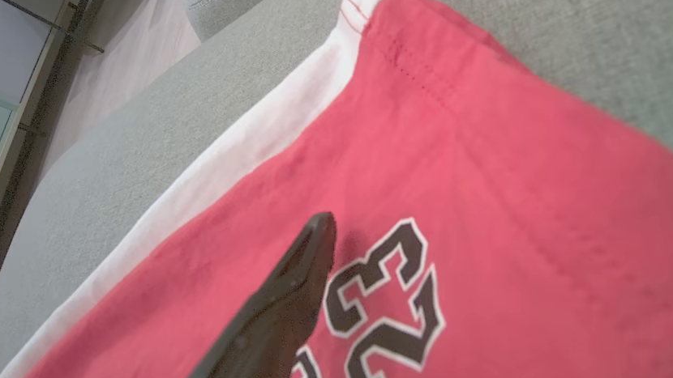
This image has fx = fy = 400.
The printed number at <383, 305> is at a depth of 3.5 in.
Point <57, 68> is at a depth of 101.2 in.
The distance from the camera to point <444, 193> is 3.5 in.
Point <248, 115> appears at a camera distance of 6.1 in.
